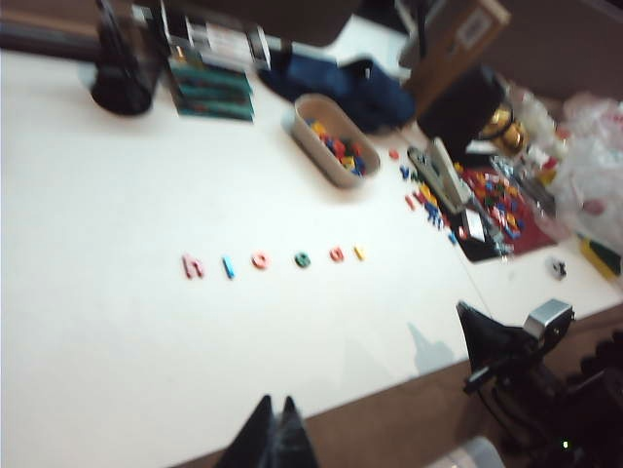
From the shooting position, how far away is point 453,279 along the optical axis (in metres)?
0.803

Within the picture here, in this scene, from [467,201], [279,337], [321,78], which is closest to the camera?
[279,337]

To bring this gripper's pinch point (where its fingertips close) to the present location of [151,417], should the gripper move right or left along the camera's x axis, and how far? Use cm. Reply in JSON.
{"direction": "left", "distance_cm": 15.9}

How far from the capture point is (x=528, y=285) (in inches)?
35.95

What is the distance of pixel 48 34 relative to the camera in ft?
2.123

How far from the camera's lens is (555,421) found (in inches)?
19.79

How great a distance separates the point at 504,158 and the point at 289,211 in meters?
0.722

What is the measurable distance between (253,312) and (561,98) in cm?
129.8

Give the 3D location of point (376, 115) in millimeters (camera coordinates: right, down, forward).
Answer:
(111, -234, 867)

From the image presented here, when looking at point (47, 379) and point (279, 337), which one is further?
point (279, 337)

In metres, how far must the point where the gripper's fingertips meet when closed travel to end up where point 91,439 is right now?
0.405

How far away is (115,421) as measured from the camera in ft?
1.406

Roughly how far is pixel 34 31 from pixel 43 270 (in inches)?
15.37

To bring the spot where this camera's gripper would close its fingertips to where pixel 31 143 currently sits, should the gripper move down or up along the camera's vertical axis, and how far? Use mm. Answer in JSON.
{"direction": "up", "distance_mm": 149}

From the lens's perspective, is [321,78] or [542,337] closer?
[542,337]

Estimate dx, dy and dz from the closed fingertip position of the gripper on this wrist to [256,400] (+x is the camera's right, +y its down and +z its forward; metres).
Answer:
(-0.063, 0.151, 0.412)

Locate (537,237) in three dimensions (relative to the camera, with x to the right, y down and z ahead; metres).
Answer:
(0.502, 0.005, 1.024)

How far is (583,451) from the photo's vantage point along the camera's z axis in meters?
0.486

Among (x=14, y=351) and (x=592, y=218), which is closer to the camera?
(x=14, y=351)

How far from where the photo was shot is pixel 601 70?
1324mm

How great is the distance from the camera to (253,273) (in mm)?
597

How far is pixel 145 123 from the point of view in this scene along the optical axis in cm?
64.4

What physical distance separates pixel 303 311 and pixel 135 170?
0.294 meters

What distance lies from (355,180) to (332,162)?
5.2 centimetres

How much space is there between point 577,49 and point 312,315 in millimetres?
1132

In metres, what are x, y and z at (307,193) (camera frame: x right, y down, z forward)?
(-0.021, -0.069, 0.732)

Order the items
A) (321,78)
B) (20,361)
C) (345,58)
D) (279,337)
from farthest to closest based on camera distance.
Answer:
(345,58), (321,78), (279,337), (20,361)
